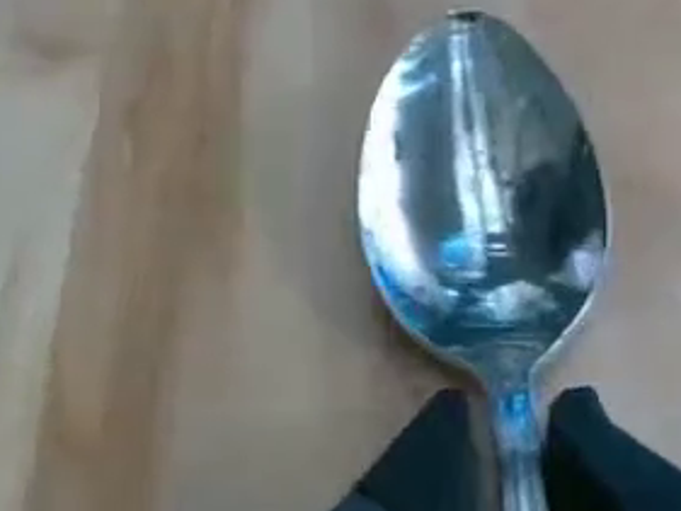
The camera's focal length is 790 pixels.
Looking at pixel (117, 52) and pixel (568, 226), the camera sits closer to pixel (568, 226).
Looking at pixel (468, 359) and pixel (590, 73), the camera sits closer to pixel (468, 359).
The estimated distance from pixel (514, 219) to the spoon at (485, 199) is 0.5 centimetres.
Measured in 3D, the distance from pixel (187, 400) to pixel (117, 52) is 6.7 centimetres.
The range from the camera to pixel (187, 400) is 9.8 centimetres.
